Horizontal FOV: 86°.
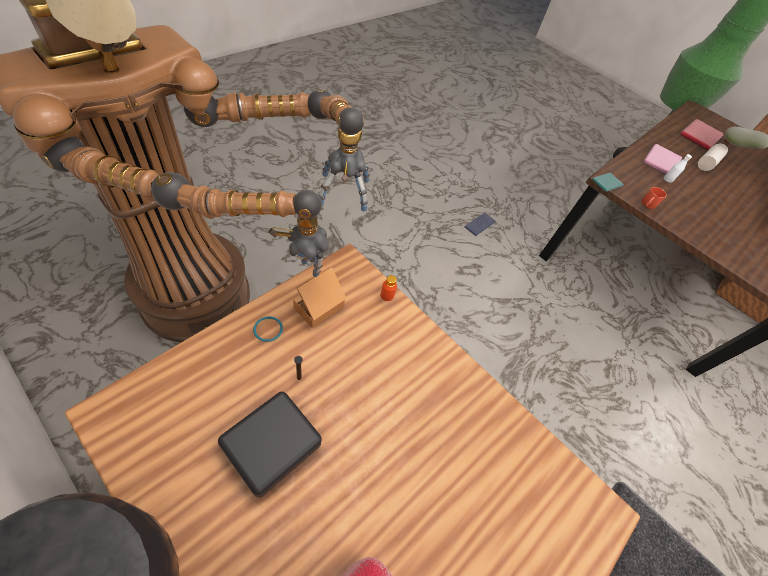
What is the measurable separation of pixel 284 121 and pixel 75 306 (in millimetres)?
2155

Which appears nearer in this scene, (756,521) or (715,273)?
(756,521)

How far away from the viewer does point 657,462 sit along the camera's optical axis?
2275mm

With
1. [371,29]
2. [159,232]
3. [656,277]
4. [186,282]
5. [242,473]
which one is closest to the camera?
[242,473]

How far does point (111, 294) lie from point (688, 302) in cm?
385.7

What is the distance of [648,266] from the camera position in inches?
125.00

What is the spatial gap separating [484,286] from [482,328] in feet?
1.12

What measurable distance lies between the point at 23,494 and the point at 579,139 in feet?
15.34

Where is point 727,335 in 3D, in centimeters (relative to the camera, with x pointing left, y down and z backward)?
(-241.5, 33.4, -289.0)

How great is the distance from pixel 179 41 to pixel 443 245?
1.98 m

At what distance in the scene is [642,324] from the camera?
2.83 m

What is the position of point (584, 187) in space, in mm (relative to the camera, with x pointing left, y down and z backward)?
(-1774, -889, -3637)

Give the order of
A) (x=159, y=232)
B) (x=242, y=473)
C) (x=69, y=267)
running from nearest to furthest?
1. (x=242, y=473)
2. (x=159, y=232)
3. (x=69, y=267)

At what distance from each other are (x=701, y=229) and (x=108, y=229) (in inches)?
140.32

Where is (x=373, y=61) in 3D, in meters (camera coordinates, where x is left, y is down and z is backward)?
(0.111, -2.400, -4.357)

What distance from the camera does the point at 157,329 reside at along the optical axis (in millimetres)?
2202

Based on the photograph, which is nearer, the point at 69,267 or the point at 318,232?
the point at 318,232

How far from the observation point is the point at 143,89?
136.7cm

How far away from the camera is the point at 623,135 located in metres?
4.26

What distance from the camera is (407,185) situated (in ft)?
10.81

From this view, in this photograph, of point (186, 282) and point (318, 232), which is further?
point (186, 282)

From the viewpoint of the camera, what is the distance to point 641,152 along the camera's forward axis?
106.61 inches

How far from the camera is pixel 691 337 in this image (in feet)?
9.28
